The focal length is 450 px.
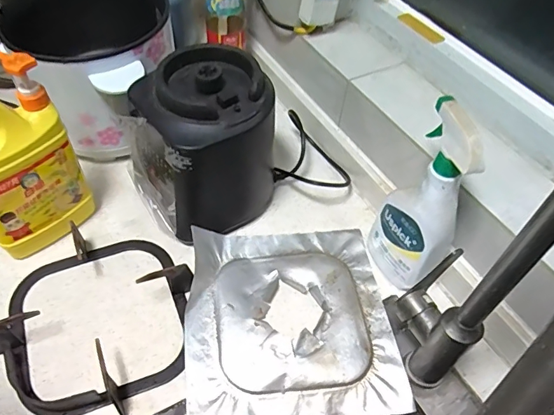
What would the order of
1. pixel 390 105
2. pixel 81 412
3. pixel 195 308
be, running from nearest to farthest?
1. pixel 81 412
2. pixel 195 308
3. pixel 390 105

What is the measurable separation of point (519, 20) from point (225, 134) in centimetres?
72.6

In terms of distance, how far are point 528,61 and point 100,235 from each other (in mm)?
903

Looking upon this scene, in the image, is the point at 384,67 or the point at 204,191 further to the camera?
the point at 384,67

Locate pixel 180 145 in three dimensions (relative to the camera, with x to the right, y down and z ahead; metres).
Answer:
(-0.112, -0.071, 0.522)

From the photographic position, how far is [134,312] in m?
0.571

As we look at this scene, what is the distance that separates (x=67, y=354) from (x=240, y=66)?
44.1 centimetres

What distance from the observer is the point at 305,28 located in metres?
0.753

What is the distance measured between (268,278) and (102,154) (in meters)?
0.353

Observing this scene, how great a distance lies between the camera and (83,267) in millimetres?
608

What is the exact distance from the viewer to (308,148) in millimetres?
781

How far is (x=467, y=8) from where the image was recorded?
919mm

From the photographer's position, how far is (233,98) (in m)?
0.553

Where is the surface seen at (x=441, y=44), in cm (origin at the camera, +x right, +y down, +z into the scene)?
(23.1, -23.0, 68.2)

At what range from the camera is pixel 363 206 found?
0.715 meters

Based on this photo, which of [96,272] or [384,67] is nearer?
[96,272]

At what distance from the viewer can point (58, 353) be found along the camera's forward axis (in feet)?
1.738

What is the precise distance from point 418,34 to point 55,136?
0.539 meters

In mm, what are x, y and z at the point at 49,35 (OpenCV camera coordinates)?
(-406, -306, 799)

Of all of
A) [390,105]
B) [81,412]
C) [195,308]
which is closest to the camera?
[81,412]

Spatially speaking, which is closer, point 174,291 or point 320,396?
point 320,396

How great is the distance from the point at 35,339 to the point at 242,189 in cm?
33.1

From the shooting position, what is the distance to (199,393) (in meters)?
0.512
